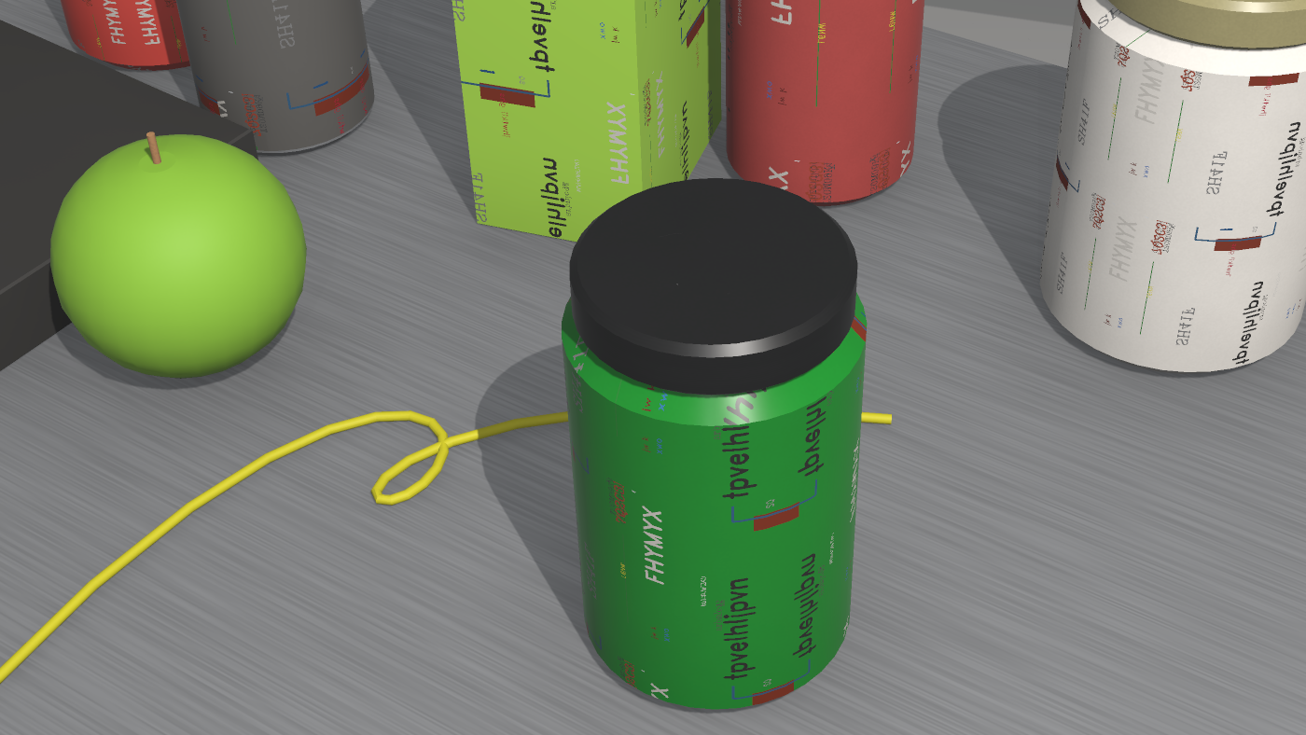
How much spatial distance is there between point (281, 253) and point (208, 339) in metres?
0.035

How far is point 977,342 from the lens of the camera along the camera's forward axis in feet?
2.004

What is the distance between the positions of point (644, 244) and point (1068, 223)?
0.632 ft

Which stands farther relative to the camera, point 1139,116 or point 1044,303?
point 1044,303

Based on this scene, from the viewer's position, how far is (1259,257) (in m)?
0.560

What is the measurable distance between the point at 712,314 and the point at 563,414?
0.551ft

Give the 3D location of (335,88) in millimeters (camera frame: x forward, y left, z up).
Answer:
(692, 117, 103)

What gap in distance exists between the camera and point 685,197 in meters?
0.459

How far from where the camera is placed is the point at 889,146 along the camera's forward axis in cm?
65.5

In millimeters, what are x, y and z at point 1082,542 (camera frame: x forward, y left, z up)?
(542, -124, -51)

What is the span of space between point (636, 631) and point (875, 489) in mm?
110

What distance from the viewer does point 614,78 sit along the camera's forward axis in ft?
1.990

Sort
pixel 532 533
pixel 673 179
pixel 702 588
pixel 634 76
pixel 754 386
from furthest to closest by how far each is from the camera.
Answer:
1. pixel 673 179
2. pixel 634 76
3. pixel 532 533
4. pixel 702 588
5. pixel 754 386

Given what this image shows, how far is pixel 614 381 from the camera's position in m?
0.434

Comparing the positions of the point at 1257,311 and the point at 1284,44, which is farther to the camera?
the point at 1257,311

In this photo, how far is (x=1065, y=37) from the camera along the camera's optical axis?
244.6cm

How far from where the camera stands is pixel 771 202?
1.498 ft

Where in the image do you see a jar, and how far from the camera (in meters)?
[715, 437], 0.429 meters
